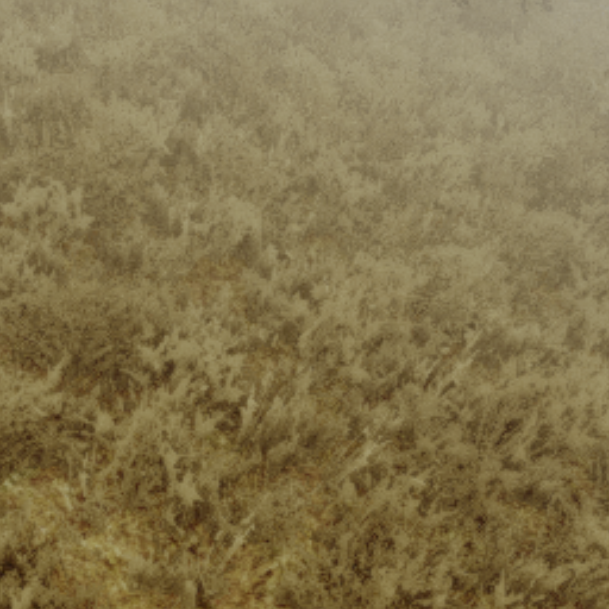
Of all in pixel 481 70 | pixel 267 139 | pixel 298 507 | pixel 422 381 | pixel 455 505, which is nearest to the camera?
pixel 298 507

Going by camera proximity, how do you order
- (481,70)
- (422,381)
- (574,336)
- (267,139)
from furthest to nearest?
(481,70) → (267,139) → (574,336) → (422,381)

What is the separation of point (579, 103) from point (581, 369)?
514cm

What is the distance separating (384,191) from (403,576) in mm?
3731

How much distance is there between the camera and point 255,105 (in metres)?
6.17

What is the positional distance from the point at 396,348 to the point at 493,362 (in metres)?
0.90

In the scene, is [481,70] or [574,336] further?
[481,70]

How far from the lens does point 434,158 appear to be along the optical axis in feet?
20.8

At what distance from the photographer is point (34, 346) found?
3905 mm

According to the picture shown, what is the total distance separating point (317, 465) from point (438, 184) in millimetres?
3180

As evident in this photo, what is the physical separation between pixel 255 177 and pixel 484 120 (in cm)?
381

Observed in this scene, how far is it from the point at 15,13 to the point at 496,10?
597cm

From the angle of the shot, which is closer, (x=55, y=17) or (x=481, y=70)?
(x=55, y=17)

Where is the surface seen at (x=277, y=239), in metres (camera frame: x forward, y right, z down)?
(5.31, -0.21, -0.43)

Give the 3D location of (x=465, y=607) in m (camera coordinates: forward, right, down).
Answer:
(3.58, 0.75, 1.45)

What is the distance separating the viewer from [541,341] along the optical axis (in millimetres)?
5331

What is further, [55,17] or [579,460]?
[55,17]

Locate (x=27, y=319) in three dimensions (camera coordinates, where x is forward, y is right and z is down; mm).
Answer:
(3549, -1336, 82)

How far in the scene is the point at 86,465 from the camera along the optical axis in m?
3.54

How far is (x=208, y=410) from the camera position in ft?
13.4

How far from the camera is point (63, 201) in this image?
4413mm

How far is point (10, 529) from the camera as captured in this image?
2891mm

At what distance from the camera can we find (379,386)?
15.3ft
